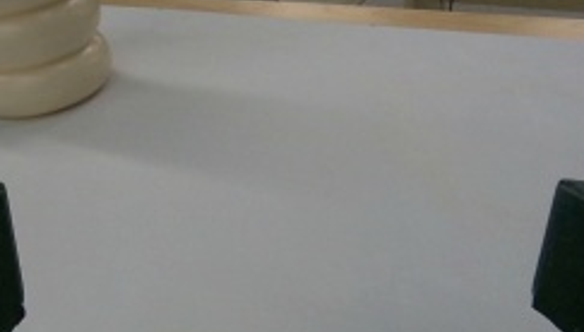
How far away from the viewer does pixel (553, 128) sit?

roughly 288 mm

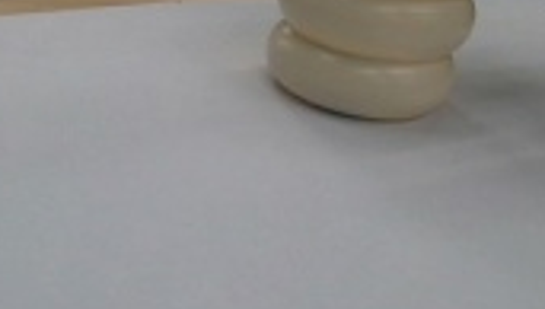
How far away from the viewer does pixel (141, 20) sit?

roughly 453 mm

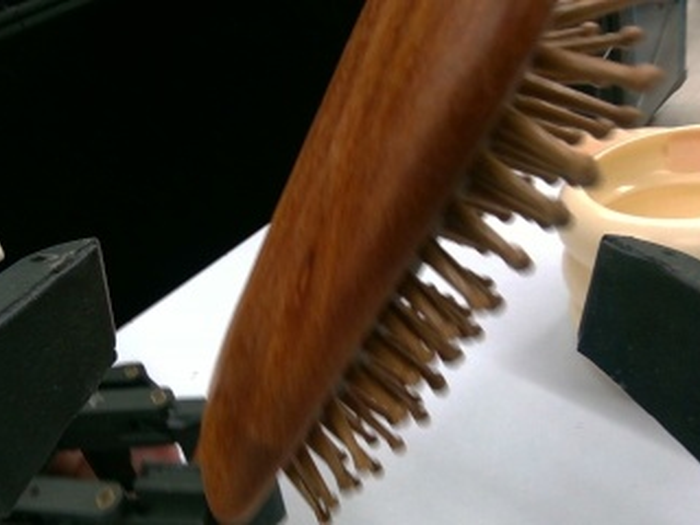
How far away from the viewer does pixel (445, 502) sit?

roughly 235 mm

